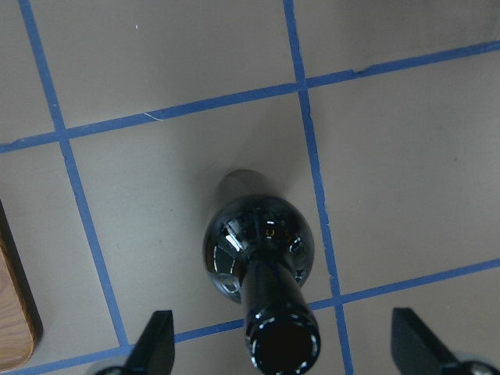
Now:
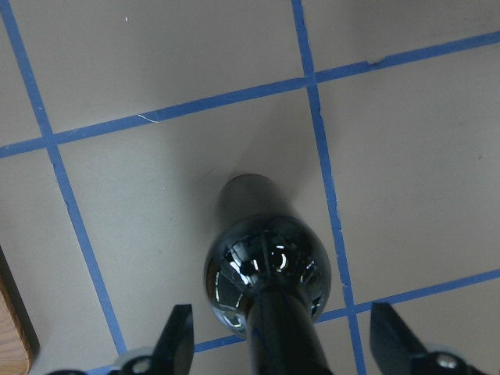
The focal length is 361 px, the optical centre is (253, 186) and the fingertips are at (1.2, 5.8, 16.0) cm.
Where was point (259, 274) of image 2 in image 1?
[250, 240]
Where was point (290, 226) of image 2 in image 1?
[280, 206]
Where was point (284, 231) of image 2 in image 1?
[275, 209]
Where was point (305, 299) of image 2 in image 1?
[292, 266]
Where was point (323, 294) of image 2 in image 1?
[306, 268]
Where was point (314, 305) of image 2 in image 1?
[297, 276]
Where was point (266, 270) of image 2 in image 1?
[256, 237]
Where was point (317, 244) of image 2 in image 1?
[304, 223]
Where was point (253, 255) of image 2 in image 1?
[246, 228]
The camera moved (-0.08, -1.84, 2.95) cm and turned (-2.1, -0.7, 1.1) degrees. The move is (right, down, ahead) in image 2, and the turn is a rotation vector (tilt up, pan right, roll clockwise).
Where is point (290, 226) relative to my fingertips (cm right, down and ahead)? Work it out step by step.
Match in image 1: (280, 206)
Lens distortion: small
Without the rotation = (280, 206) rotated by (2.1, 0.7, -1.1) degrees = (285, 192)
Disparity in y = 192 - 226 = -34 px
Pixels from centre = 192 - 186 = 6 px
Depth = (focal length · move down - pixels from centre · move ahead) / disparity = (361 · (-1.84) - 6 · 2.95) / (-34) = (-664.24 - 17.7) / (-34) = -681.94 / (-34) = 20.1 cm
Right of the camera = (x - centre x) · depth / focal length = (290 - 253) · 20.1 / 361 = 2.1 cm
Down from the camera = (y - centre y) · depth / focal length = (226 - 186) · 20.1 / 361 = 2.2 cm
Offset = (right, down, depth) - fingertips = (2.1, 2.2, 20.1) - (1.2, 5.8, 16.0) = (0.9, -3.6, 4.1) cm
Between the fingers? no
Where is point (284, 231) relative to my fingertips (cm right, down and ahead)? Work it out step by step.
Match in image 1: (275, 209)
Lens distortion: small
Without the rotation = (275, 209) rotated by (2.1, 0.7, -1.1) degrees = (280, 195)
Disparity in y = 195 - 231 = -36 px
Pixels from centre = 195 - 186 = 9 px
Depth = (focal length · move down - pixels from centre · move ahead) / disparity = (361 · (-1.84) - 9 · 2.95) / (-36) = (-664.24 - 26.55) / (-36) = -690.79 / (-36) = 19.2 cm
Right of the camera = (x - centre x) · depth / focal length = (284 - 253) · 19.2 / 361 = 1.6 cm
Down from the camera = (y - centre y) · depth / focal length = (231 - 186) · 19.2 / 361 = 2.4 cm
Offset = (right, down, depth) - fingertips = (1.6, 2.4, 19.2) - (1.2, 5.8, 16.0) = (0.4, -3.4, 3.2) cm
Between the fingers? no
